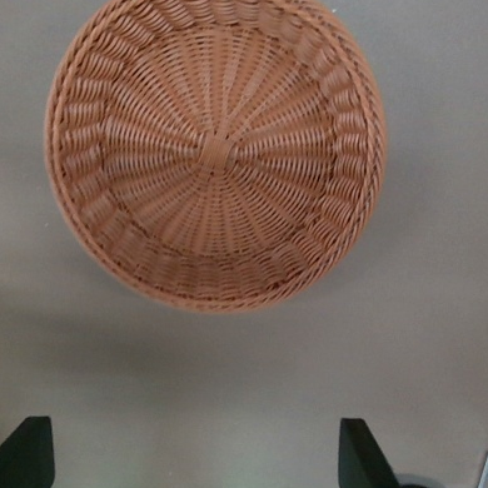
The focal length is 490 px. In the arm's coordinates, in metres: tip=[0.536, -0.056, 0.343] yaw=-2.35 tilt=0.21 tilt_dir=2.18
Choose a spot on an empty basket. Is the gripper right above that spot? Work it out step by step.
Empty basket: at (215, 138)
Spot straight below the gripper: (234, 200)
Gap right in the image ≈ -0.017 m
Gap up in the image ≈ 0.060 m
Image right, in the arm's axes = (cos(yaw), sin(yaw)) = (cos(-2.35), sin(-2.35)) = (-0.703, -0.711)
Image up, in the arm's axes = (-sin(yaw), cos(yaw)) = (0.711, -0.703)
Move = gap right · image right + gap up · image up = -0.017 · (-0.703, -0.711) + 0.060 · (0.711, -0.703) = (0.055, -0.030) m
New position = tip + move = (0.536, -0.056) + (0.055, -0.030) = (0.591, -0.086) m
Length of the move = √(0.055² + (-0.030)²) = 0.063 m
Lined up (within 0.02 m)? 0.063 ≥ 0.02, so no
